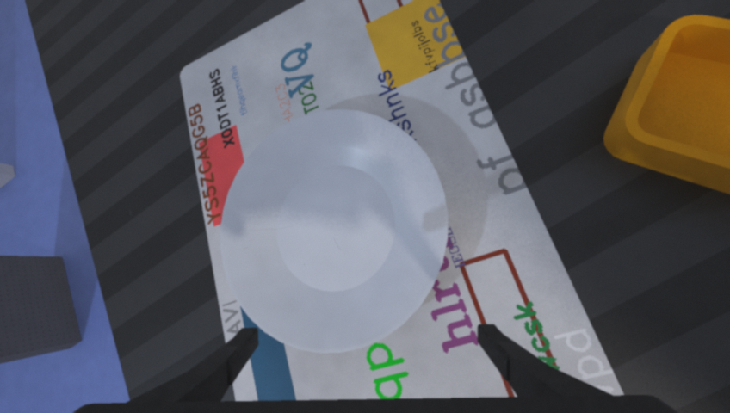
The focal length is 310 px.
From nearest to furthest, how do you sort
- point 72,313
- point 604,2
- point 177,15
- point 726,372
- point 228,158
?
1. point 726,372
2. point 604,2
3. point 228,158
4. point 177,15
5. point 72,313

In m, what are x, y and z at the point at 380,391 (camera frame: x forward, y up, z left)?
(0.201, -0.119, -0.010)

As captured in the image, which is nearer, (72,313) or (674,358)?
(674,358)

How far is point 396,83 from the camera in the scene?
237mm

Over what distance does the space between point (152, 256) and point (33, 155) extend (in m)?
1.868

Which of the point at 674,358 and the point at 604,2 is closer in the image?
the point at 674,358

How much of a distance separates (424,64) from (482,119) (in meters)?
0.061

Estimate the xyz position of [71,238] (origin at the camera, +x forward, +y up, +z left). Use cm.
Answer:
(131.8, -13.6, 123.5)

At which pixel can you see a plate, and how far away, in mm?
(334, 231), 225 mm

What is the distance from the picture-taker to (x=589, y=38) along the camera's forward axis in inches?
8.04

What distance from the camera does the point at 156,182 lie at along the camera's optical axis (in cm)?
28.7

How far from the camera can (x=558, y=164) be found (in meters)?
0.196

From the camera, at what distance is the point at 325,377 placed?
0.213 m

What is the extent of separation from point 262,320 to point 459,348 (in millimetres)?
128

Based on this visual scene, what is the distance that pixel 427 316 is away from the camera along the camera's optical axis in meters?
0.202

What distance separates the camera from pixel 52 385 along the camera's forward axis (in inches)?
47.45

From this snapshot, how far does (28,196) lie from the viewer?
1.444 metres

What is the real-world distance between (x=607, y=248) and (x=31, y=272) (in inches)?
68.34
